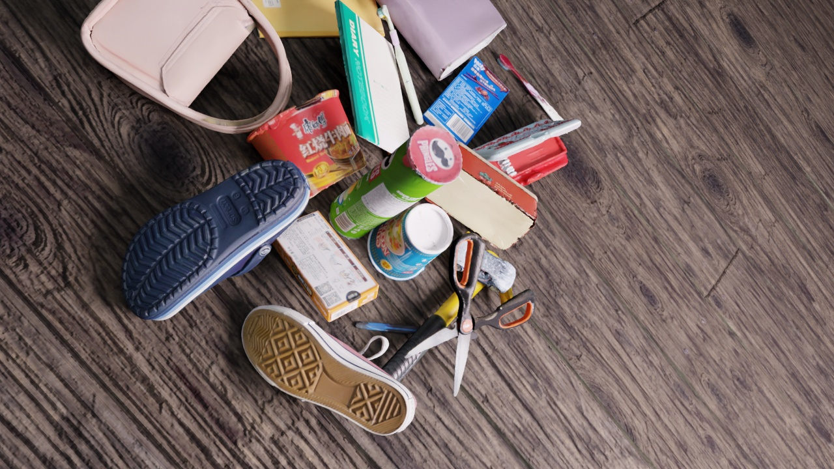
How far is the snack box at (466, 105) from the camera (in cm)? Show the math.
Opposite edges: (481, 60), (428, 122)
True size across the line of sight: about 13.5 cm
Apparent size = sqrt((481 - 428)^2 + (122 - 60)^2) = 82 px
Focal length: about 600 px
Depth = focal length * true size / apparent size = 600 * 13.5 / 82 = 98.8 cm
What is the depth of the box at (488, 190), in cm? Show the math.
Opposite edges: (458, 143), (506, 249)
True size across the line of sight: about 17.5 cm
Apparent size = sqrt((506 - 458)^2 + (249 - 143)^2) = 116 px
Depth = focal length * true size / apparent size = 600 * 17.5 / 116 = 90.5 cm
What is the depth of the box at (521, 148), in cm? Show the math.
Opposite edges: (489, 162), (581, 123)
True size across the line of sight: about 16.2 cm
Apparent size = sqrt((581 - 489)^2 + (162 - 123)^2) = 100 px
Depth = focal length * true size / apparent size = 600 * 16.2 / 100 = 97.2 cm
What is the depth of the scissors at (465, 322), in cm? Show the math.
Opposite edges: (533, 300), (453, 386)
True size across the line of sight: about 16.1 cm
Apparent size = sqrt((533 - 453)^2 + (386 - 300)^2) = 117 px
Depth = focal length * true size / apparent size = 600 * 16.1 / 117 = 82.6 cm
